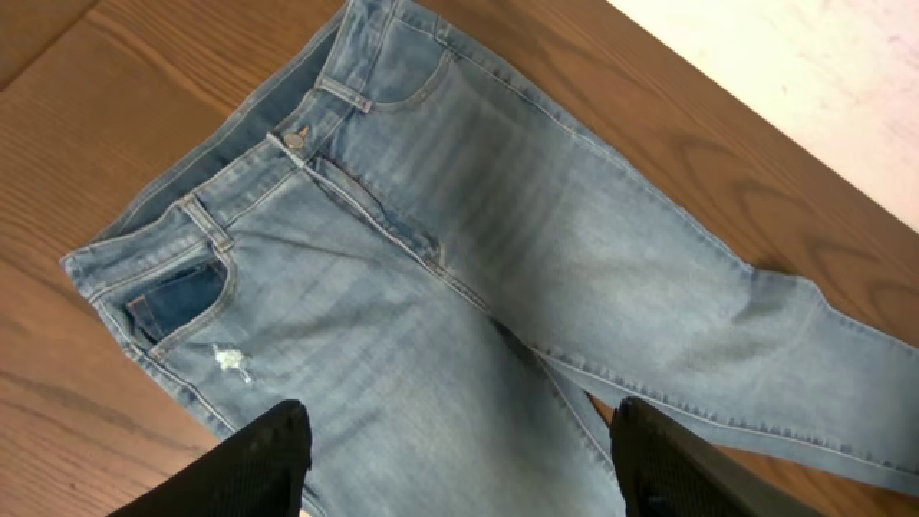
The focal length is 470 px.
Which side of the fingers is the jeans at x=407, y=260 on, and how far over? Roughly is fine.
Probably 5 cm left.
How far to go forward till I'm level with the jeans? Roughly is fine.
Around 30 cm forward.
